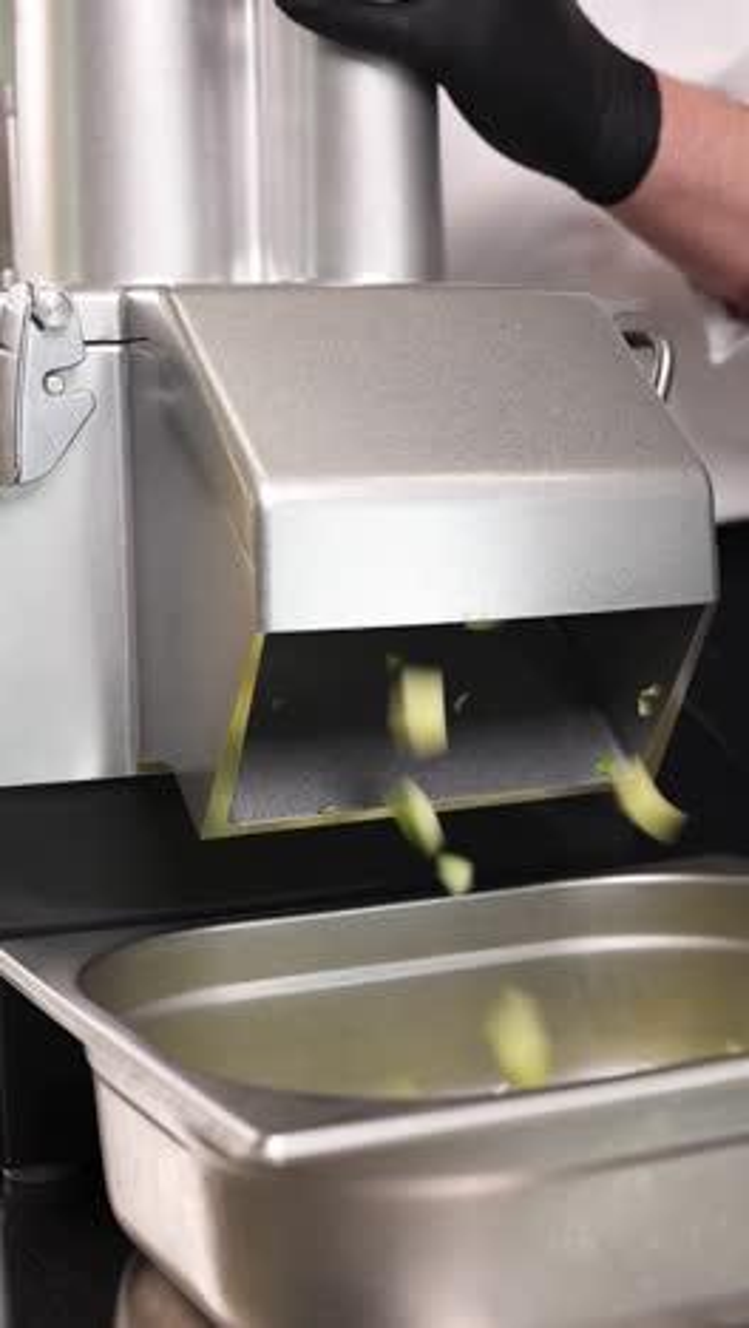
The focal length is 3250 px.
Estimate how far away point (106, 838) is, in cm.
124.9
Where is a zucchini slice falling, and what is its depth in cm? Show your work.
Pixel: (520, 1039)
Edge pixels: (506, 988), (531, 1088)
Size in pixels = sqrt((531 - 506)**2 + (1088 - 988)**2) = 103 px
Real size ~ 3.9 cm
Distance from the camera = focal length * real size / size in pixels = 3250 * 3.9 / 103 = 123.1 cm
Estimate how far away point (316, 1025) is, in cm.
122.8
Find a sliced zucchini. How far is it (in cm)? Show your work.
Pixel: (418, 713)
Edge pixels: (412, 668), (424, 759)
Size in pixels = sqrt((424 - 412)**2 + (759 - 668)**2) = 92 px
Real size ~ 3.4 cm
Distance from the camera = focal length * real size / size in pixels = 3250 * 3.4 / 92 = 120.1 cm
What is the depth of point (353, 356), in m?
1.150
